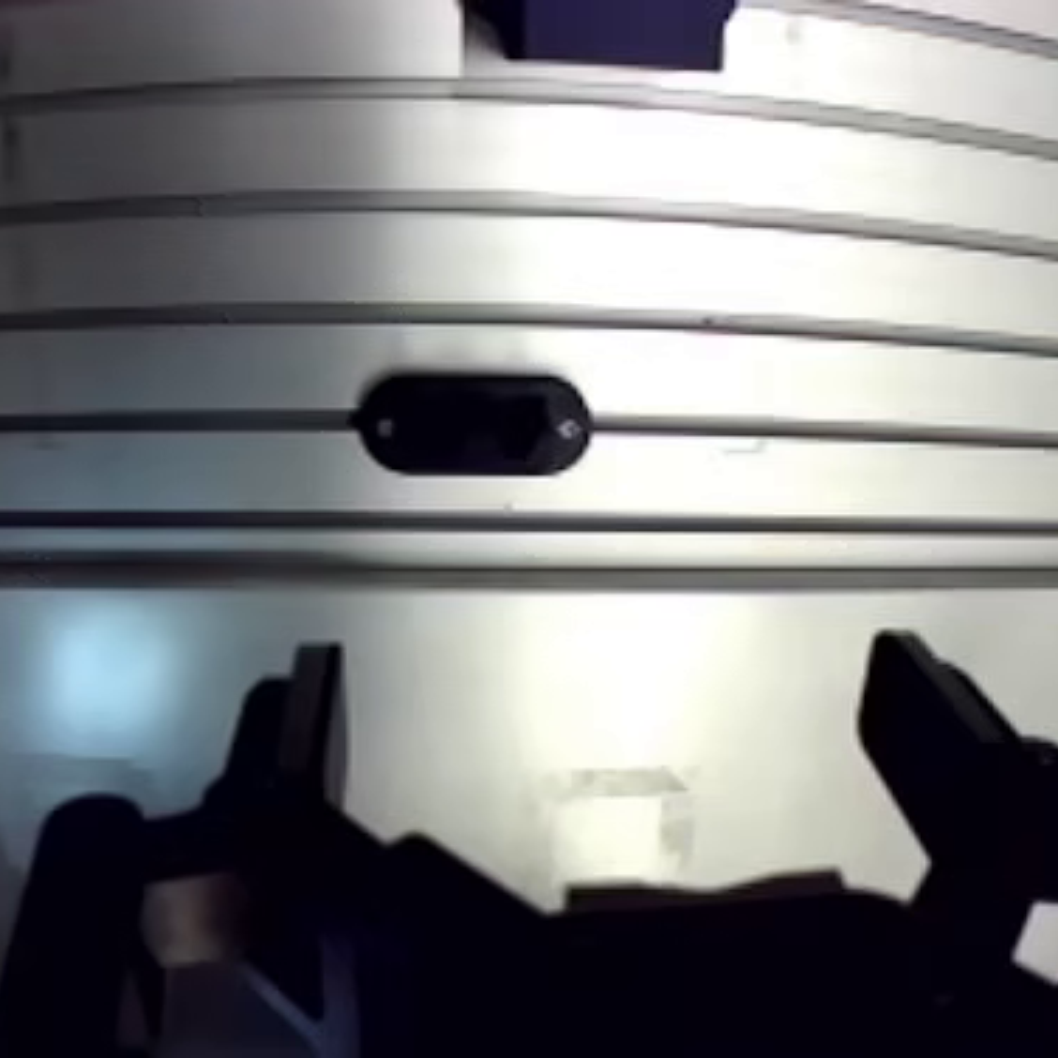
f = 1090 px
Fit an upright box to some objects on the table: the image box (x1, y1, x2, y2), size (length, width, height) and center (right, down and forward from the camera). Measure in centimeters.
black oval plastic part: [355, 374, 591, 476], [10.2, 3.9, 1.5], [-2.4, -4.7, 48.2] cm

